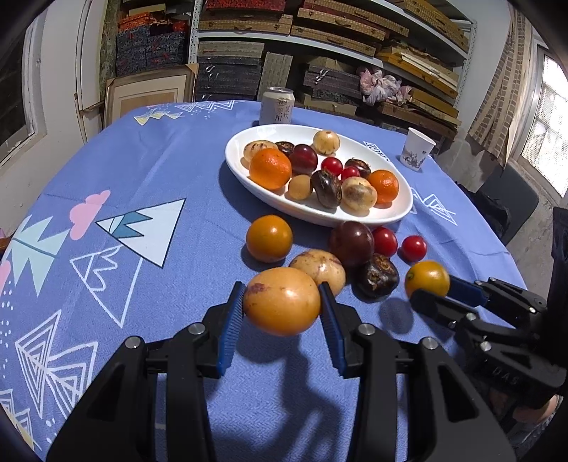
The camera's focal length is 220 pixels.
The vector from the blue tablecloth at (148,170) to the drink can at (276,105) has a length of 258 mm.
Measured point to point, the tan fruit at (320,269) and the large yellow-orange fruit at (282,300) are 56 mm apart.
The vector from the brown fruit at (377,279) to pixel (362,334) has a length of 104 mm.
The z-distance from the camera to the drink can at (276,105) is 363 mm.
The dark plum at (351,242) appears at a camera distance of 163 mm.
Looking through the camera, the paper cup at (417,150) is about 384 mm away.
